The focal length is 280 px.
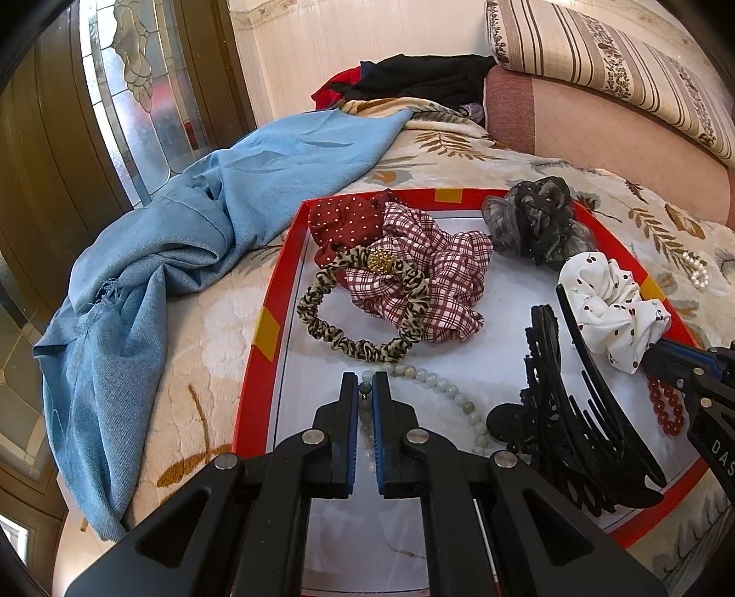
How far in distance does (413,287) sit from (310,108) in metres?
1.086

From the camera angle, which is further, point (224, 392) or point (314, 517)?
point (224, 392)

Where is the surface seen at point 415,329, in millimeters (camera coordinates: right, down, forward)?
(22, 10, 125)

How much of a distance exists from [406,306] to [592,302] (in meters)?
0.106

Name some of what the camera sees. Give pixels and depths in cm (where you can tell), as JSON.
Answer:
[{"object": "red-rimmed tray", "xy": [264, 335], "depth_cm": 13.7}, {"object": "pale green bead bracelet", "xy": [441, 386]}]

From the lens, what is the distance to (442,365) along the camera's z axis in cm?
13.6

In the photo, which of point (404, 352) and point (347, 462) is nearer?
point (347, 462)

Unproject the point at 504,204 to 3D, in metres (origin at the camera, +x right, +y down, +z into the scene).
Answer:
(0.100, -0.075, 0.177)

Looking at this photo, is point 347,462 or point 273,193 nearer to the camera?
point 347,462

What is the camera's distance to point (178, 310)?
0.195 metres

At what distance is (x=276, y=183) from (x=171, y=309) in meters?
0.186

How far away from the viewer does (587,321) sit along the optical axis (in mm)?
112

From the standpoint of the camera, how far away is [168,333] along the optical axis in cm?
17.9

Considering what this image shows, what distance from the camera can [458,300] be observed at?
0.136 m

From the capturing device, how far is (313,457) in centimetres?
7.3

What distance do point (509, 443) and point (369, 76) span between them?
0.845 metres

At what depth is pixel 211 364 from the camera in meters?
0.157

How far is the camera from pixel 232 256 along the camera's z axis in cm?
21.9
